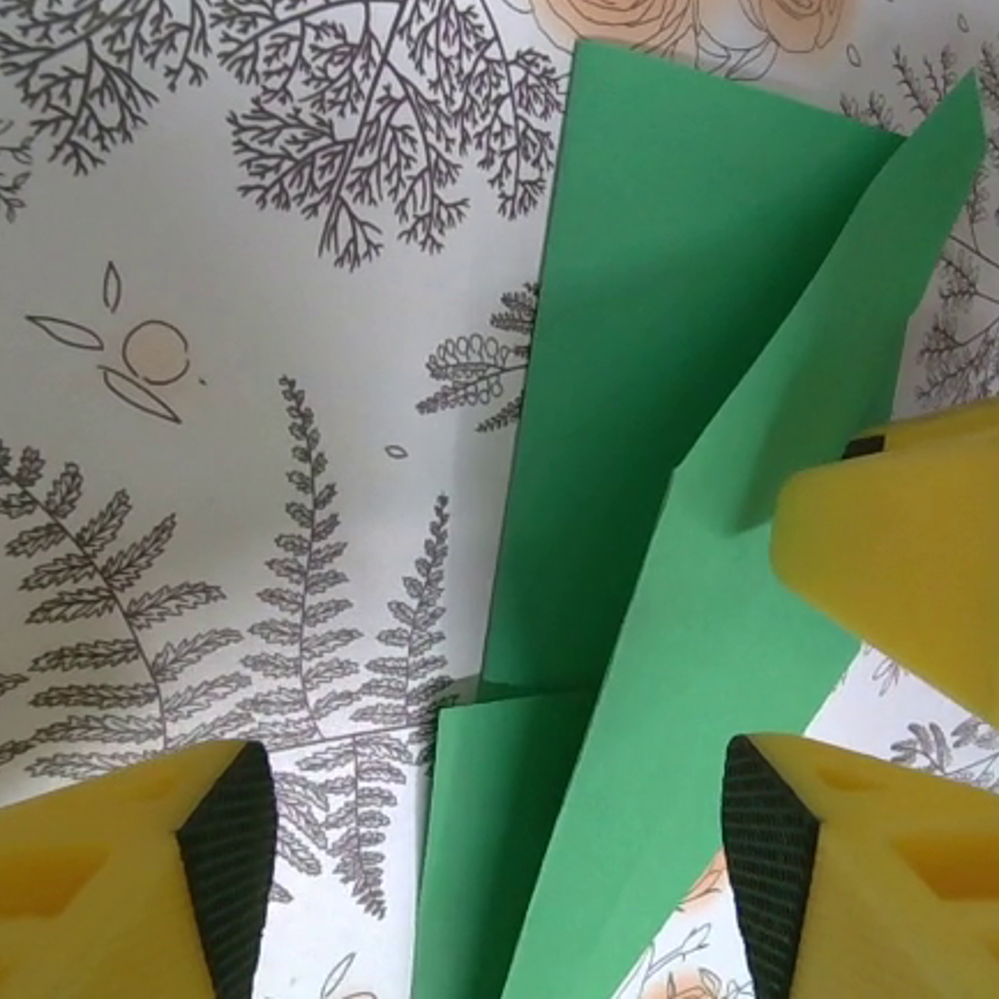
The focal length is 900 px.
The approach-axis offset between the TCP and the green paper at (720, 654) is 4.2 cm.
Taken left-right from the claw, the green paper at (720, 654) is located 3.5 cm to the right.
